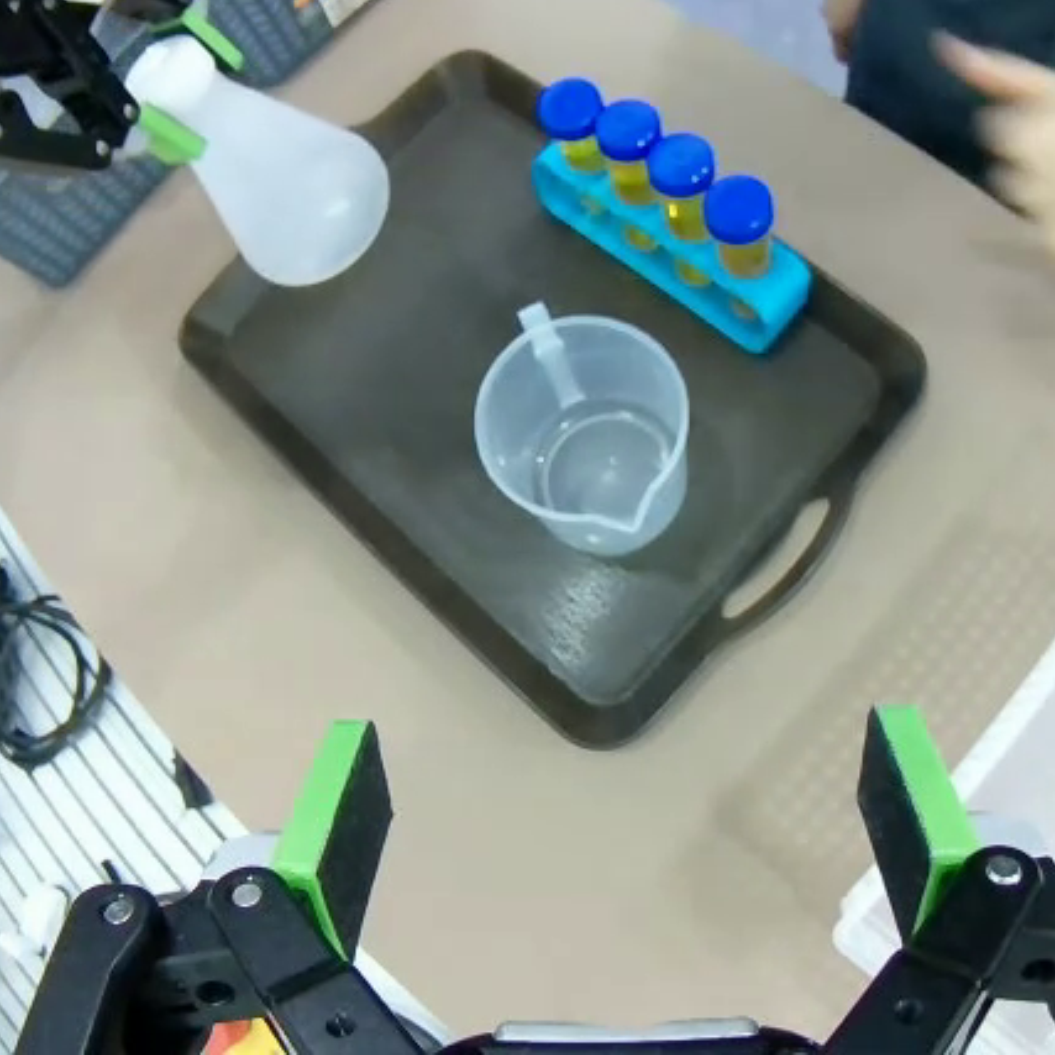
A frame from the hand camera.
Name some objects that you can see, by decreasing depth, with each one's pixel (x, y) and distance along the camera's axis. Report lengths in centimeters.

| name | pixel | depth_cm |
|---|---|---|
| dark brown tray | [364, 381] | 53.5 |
| clear plastic beaker | [581, 423] | 50.5 |
| blue tube rack | [749, 312] | 47.9 |

